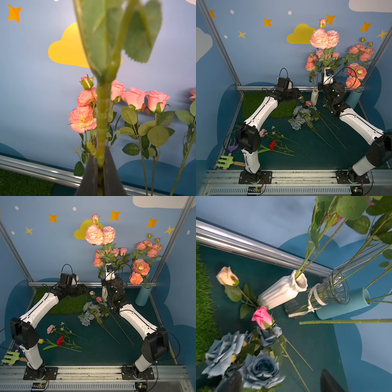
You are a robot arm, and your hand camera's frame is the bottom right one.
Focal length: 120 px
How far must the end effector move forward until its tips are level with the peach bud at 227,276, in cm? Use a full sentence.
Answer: Depth-wise, along the approach, the peach bud at 227,276 lies in front of the fingers by 24.3 cm.
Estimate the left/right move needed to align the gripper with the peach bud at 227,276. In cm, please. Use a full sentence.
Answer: The horizontal offset in the image from the tool tip to the peach bud at 227,276 is 14.2 cm to the left.
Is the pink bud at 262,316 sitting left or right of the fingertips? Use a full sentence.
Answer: Relative to my fingers, the pink bud at 262,316 is on my left.
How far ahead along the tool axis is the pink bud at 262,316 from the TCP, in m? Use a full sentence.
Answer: Ignoring sideways offset, the pink bud at 262,316 is ahead of the fingertips along the gripper's axis by 0.185 m.
